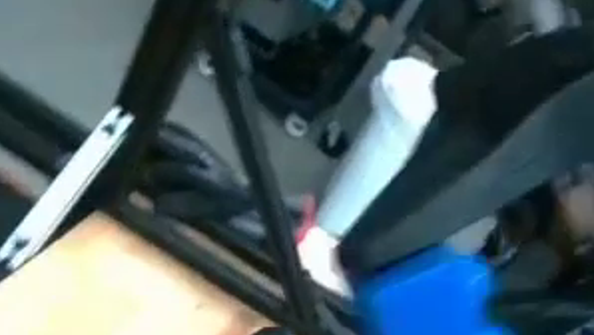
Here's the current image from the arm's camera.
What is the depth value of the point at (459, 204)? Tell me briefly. Roughly 0.12 m.
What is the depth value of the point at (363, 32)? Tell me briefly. Roughly 2.72 m.
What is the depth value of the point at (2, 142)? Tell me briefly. Roughly 0.64 m.
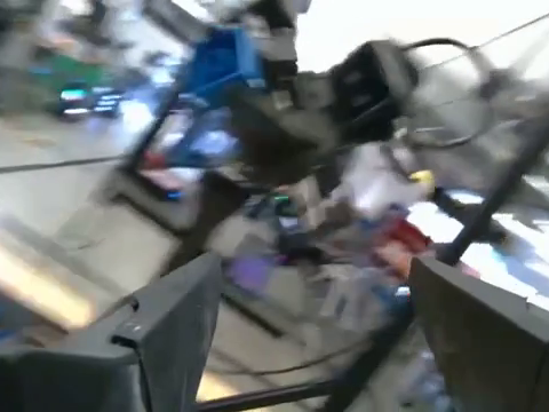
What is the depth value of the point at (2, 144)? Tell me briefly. Roughly 3.12 m.
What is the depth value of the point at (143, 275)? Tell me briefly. Roughly 2.79 m.
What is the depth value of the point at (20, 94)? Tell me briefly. Roughly 3.92 m.
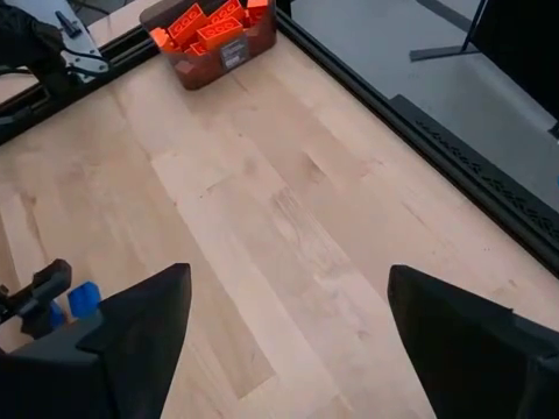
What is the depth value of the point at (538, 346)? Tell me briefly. Roughly 0.06 m.
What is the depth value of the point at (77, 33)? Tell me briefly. Roughly 0.68 m.
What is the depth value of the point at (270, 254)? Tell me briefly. Roughly 0.46 m.
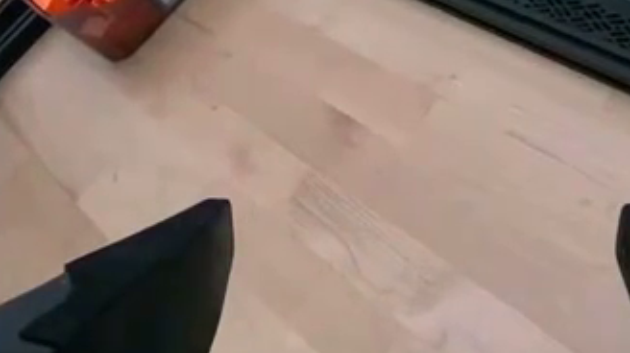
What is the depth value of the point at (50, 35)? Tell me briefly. Roughly 0.67 m.
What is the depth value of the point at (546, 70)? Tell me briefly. Roughly 0.42 m.
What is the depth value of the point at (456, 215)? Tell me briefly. Roughly 0.40 m.
